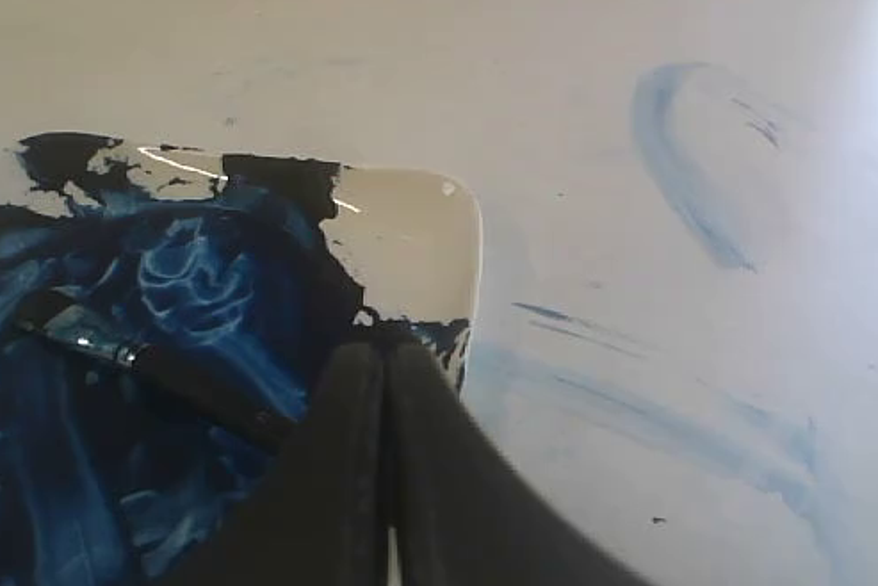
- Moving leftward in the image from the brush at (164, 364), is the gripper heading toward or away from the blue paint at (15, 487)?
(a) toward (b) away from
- a
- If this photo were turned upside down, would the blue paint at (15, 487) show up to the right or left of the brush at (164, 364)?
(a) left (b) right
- b
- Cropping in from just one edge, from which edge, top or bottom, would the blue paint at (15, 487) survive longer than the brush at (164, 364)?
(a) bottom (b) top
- b
